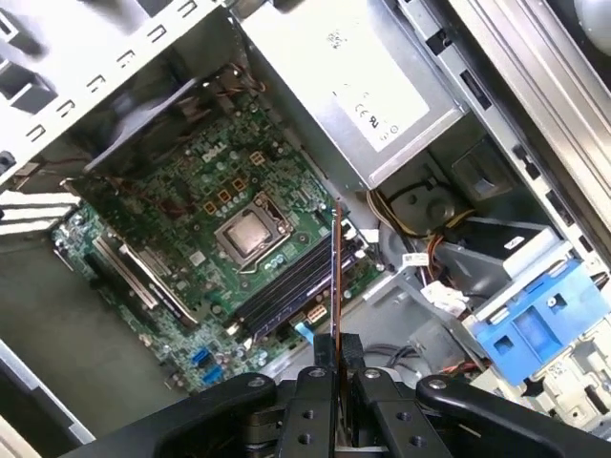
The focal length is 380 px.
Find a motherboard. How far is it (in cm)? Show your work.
Pixel: (206, 248)
Edge pixels: (114, 308), (317, 179)
Size in the image = √((317 - 114)² + (308 - 179)²) = 241 px
Physical size ≈ 24.4 cm
Distance = focal length · physical size / size in the image = 380 · 24.4 / 241 = 38.5 cm
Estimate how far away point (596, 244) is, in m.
0.238
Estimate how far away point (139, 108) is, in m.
0.230
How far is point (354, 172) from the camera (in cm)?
24.1
